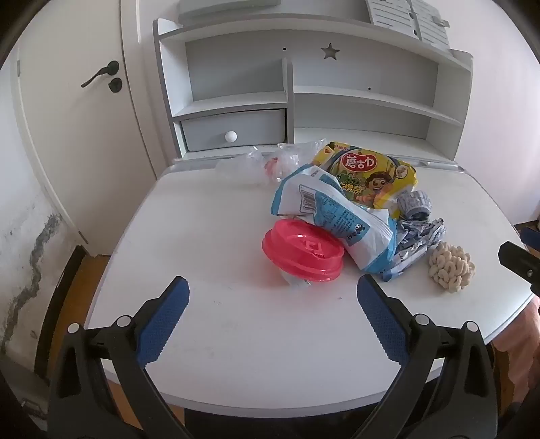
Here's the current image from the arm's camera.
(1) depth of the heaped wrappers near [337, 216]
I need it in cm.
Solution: roughly 19.5 cm
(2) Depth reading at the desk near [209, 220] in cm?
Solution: roughly 28.1 cm
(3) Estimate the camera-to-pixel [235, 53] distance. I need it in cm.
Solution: roughly 39.1 cm
